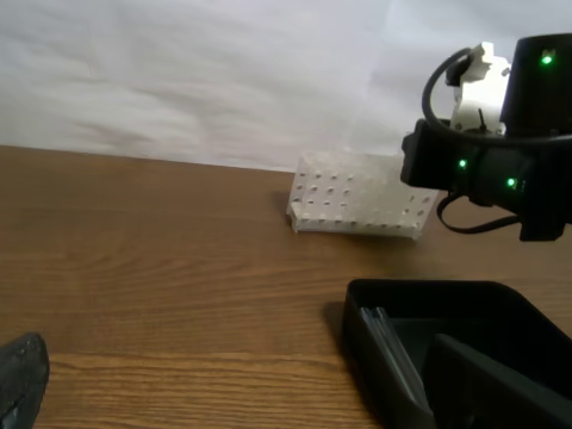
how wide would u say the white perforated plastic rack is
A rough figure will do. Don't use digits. one hundred two millimetres
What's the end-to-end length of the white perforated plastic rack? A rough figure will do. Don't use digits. one hundred eighty-six millimetres
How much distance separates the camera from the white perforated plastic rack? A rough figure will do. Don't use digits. four hundred eighty-nine millimetres
